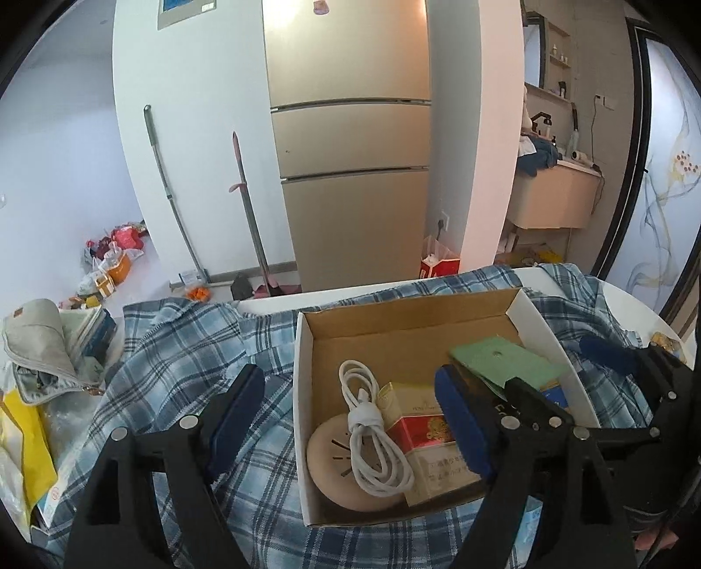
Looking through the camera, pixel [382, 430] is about six inches away.
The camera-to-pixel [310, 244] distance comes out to thirty-nine inches.
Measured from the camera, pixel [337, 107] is twenty-seven inches away.
